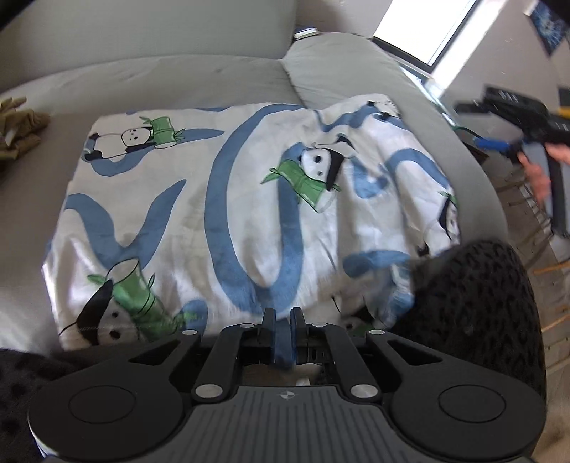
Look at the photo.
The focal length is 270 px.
1. Check if the grey sofa seat at (171, 82) is closer to camera than the spot at (185, 268). (Y/N)
N
2. Check if the spot at (214, 306) is closer to camera than the spot at (219, 134). (Y/N)
Y
3. Check if the spot at (237, 25) is closer to camera than the spot at (135, 280). (Y/N)
N
4. Check if the spot at (83, 264) is closer to camera than the spot at (98, 139). (Y/N)
Y
